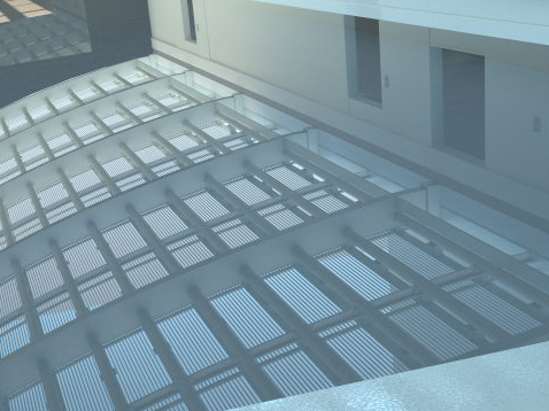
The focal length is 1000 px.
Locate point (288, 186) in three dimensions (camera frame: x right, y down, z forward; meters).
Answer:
(0.08, -0.11, 6.28)

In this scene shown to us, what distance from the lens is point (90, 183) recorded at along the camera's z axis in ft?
22.7

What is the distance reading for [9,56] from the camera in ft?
49.9

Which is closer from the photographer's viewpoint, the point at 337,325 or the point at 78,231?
the point at 337,325

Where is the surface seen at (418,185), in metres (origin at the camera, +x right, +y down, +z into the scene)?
(0.82, -0.10, 6.01)

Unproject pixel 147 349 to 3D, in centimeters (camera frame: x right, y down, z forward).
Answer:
(-51, 58, 403)

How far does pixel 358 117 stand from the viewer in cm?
805

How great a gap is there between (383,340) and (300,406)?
0.62 metres

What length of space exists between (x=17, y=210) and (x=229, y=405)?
10.9 ft

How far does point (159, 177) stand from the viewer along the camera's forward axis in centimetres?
686

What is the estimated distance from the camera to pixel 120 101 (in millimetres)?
10073

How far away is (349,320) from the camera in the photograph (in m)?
4.14

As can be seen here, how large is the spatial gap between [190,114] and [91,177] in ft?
6.83

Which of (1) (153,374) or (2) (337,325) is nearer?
(1) (153,374)

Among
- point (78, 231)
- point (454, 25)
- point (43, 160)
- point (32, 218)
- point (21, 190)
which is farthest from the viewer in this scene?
point (454, 25)

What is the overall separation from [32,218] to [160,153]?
1632 millimetres

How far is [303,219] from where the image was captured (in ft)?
18.3

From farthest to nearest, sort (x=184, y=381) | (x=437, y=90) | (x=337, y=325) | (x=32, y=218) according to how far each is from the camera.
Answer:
(x=437, y=90) → (x=32, y=218) → (x=337, y=325) → (x=184, y=381)

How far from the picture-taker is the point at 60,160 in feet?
25.4

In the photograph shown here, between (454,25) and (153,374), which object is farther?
(454,25)

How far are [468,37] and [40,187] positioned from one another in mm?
6121

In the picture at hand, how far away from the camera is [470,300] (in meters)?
4.25

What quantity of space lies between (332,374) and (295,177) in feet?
9.60
